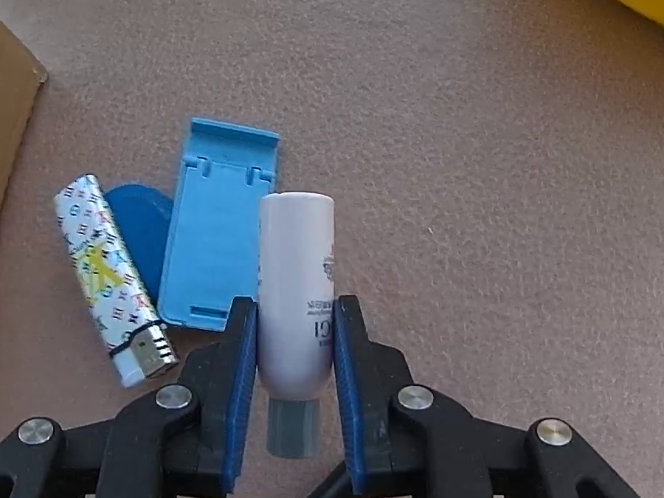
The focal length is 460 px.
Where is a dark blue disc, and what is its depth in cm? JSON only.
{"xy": [141, 223], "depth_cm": 16.5}
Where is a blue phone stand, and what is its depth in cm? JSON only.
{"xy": [218, 240], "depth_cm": 16.1}
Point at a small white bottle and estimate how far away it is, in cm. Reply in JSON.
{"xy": [298, 271], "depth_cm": 11.0}
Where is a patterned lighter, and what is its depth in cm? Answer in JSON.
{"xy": [111, 277], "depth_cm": 14.9}
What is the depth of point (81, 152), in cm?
19.9
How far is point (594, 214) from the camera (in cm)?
15.2
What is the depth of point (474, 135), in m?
0.173
